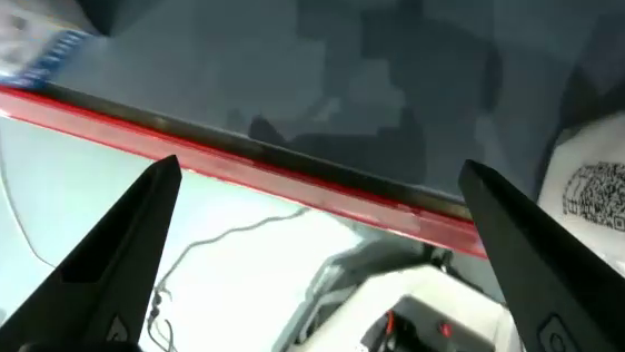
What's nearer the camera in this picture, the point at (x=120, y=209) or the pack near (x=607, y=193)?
The point at (x=120, y=209).
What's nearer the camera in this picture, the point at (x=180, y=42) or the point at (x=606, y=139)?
The point at (x=606, y=139).
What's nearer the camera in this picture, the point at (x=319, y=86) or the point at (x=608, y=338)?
The point at (x=608, y=338).
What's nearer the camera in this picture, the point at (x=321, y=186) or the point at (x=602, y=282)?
The point at (x=602, y=282).
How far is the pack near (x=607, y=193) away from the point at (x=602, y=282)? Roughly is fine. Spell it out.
Seventy-seven millimetres.
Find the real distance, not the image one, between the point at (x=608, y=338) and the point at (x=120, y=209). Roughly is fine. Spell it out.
One hundred fourteen millimetres.
